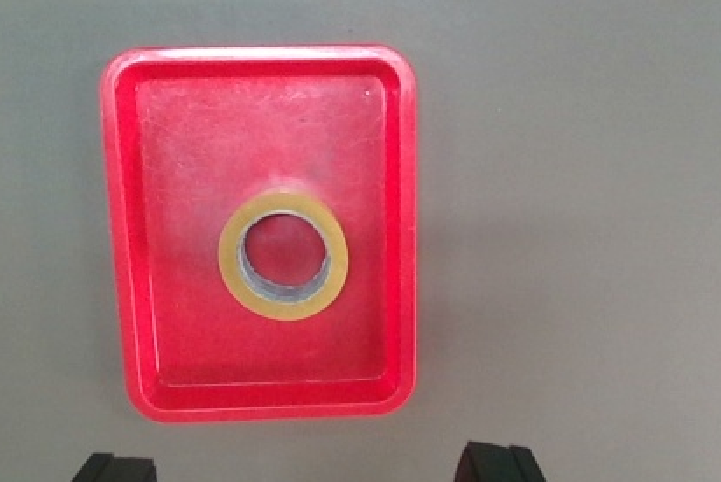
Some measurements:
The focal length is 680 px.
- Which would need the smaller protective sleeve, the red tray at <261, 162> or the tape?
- the tape
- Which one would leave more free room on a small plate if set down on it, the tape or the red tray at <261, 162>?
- the tape
